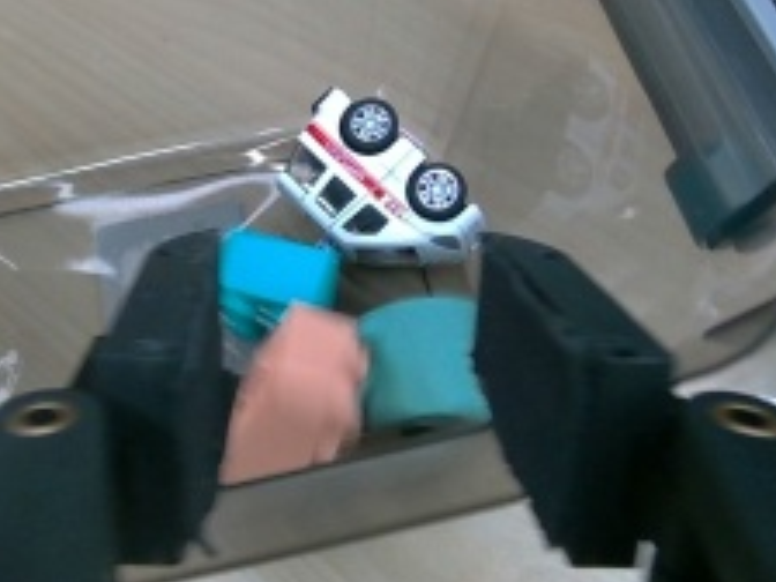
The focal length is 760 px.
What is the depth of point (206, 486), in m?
0.08
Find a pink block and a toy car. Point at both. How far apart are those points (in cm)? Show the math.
Pink block: pixel (296, 417), depth: about 18.8 cm
Toy car: pixel (386, 202), depth: about 21.8 cm
Offset in the image plane: about 6.1 cm
Depth offset = 21.8 - 18.8 = 3.0 cm
Straight-line distance = sqrt(offset in the image plane^2 + depth offset^2) = sqrt(6.1^2 + 3.0^2) = 6.8 cm
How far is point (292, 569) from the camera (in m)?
0.21
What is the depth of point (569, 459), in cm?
7.4
